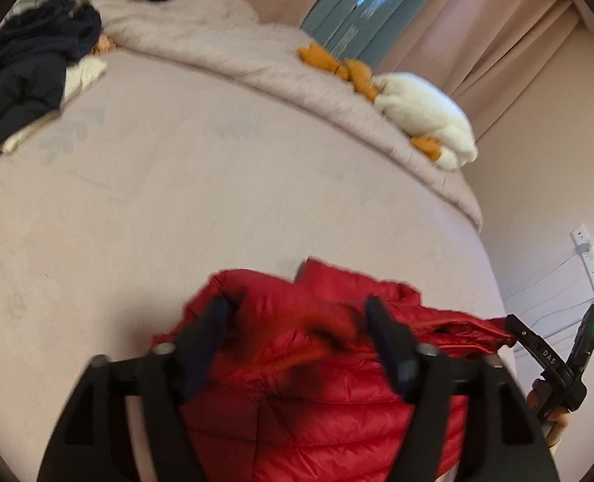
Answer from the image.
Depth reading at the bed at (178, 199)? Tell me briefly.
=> Close to 266 mm.
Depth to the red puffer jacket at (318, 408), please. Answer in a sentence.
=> The camera is 153 mm from the red puffer jacket at (318, 408).
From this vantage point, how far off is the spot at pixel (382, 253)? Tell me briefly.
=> Somewhere near 400 mm.
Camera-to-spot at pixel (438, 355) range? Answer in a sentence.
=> The spot at pixel (438, 355) sits about 64 mm away.
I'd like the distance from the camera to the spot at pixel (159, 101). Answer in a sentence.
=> The spot at pixel (159, 101) sits about 337 mm away.
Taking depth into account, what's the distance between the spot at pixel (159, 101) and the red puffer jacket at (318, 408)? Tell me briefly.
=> Just about 491 mm.
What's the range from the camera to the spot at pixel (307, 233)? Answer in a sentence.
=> That's 339 mm.
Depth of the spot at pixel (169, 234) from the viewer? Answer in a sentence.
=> That's 238 mm.
